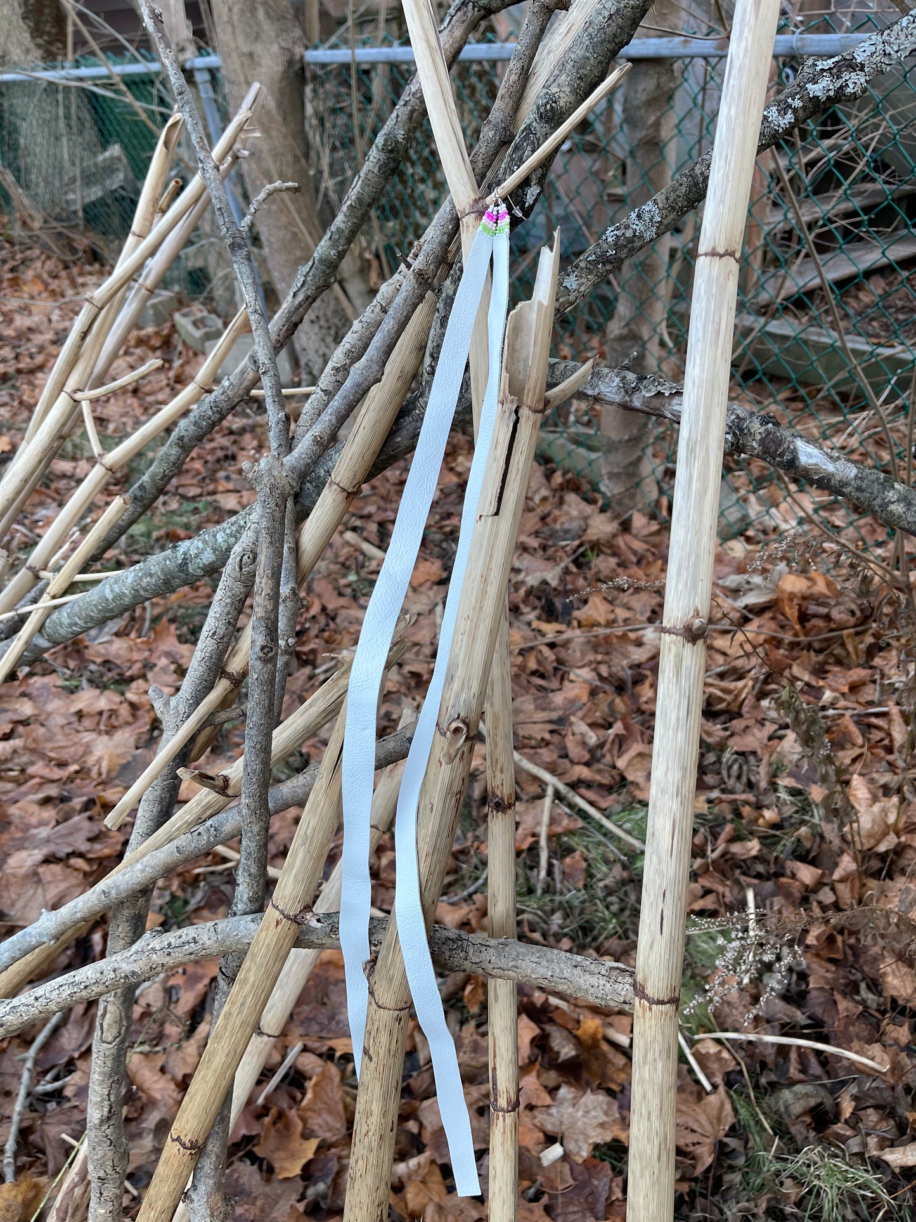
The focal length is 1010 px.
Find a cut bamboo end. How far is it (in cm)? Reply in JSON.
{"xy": [560, 134], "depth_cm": 66.6}
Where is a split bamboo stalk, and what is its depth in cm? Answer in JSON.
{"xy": [310, 528], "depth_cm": 83.0}
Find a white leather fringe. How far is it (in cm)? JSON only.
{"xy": [429, 714], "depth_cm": 67.1}
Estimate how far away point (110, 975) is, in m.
0.798
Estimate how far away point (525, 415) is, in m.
0.618
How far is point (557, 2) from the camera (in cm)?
76.0
